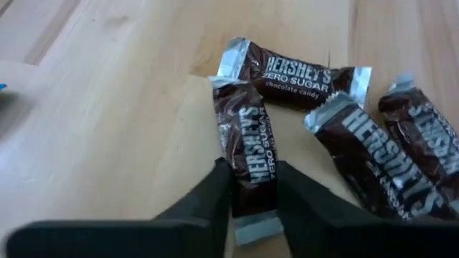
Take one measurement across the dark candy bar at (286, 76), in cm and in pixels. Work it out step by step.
Real size: about 7.2 cm
Edge pixels: (221, 62), (365, 95)
Size in pixels = sqrt((365 - 221)^2 + (95 - 62)^2) = 148 px
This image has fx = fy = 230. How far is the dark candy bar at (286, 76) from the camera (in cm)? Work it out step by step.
Depth = focal length * real size / size in pixels = 230 * 7.2 / 148 = 11.2 cm
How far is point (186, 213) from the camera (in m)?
0.061
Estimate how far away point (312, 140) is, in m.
0.113
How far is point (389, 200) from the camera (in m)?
0.093
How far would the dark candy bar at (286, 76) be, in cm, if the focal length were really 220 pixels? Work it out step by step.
Depth = focal length * real size / size in pixels = 220 * 7.2 / 148 = 10.7 cm
